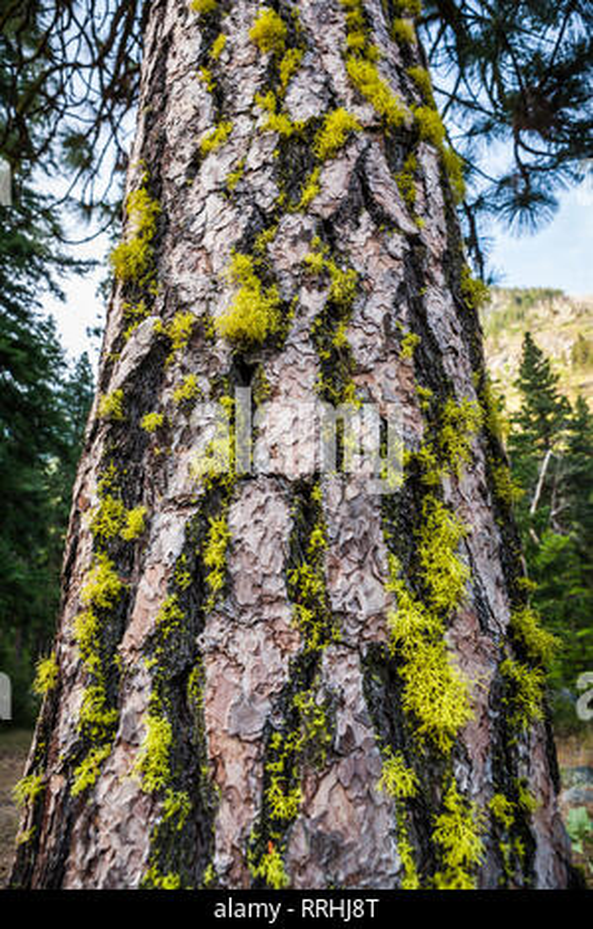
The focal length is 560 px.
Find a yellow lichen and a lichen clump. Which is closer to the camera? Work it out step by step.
Yellow lichen: at (457, 841), depth ≈ 63.7 cm
Lichen clump: at (137, 238), depth ≈ 98.0 cm
Compare the depths: 63.7 < 98.0
Closer: yellow lichen
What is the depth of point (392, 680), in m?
0.703
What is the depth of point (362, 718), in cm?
67.8
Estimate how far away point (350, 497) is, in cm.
76.6
